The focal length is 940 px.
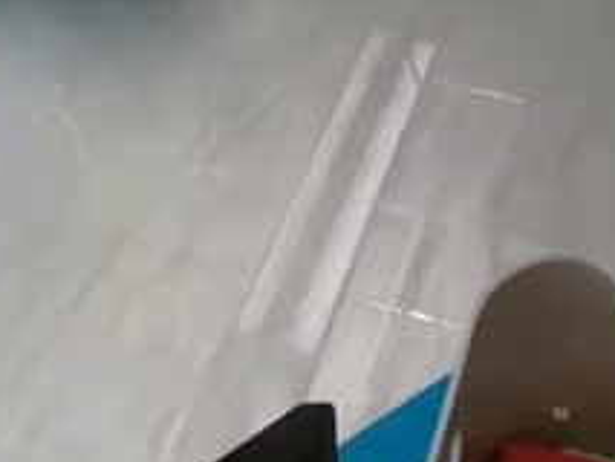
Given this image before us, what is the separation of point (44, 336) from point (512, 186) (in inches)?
6.64

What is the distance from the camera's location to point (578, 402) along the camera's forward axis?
0.229m

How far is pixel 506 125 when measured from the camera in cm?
35.6

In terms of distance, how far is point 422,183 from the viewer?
339 millimetres

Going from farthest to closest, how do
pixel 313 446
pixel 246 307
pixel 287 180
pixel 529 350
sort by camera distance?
pixel 287 180
pixel 246 307
pixel 529 350
pixel 313 446

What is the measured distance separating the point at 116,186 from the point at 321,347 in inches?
4.06

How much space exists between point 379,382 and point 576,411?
2.79 inches

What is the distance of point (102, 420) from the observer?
285mm

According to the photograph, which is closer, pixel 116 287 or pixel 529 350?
pixel 529 350

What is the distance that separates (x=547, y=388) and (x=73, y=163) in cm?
20.4

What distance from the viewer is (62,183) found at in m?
0.348

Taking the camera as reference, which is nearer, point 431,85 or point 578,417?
point 578,417

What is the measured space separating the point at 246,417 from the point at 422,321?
6.4cm

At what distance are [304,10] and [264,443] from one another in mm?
335

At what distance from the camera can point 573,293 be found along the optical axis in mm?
204

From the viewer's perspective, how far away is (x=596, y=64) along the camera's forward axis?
37.7 centimetres

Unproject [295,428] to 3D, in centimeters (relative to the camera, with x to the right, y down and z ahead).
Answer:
(-0.1, 2.0, 9.6)

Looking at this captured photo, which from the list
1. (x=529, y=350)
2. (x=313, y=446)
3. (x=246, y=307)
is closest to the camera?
(x=313, y=446)

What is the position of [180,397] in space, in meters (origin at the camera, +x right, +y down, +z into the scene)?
(-0.038, 0.051, 0.288)

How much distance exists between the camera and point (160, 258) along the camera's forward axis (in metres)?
0.324

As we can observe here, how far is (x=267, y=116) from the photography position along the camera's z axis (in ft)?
1.199

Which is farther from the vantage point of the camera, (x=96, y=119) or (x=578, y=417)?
(x=96, y=119)

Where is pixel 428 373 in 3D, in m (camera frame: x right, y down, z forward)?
(0.038, 0.045, 0.287)
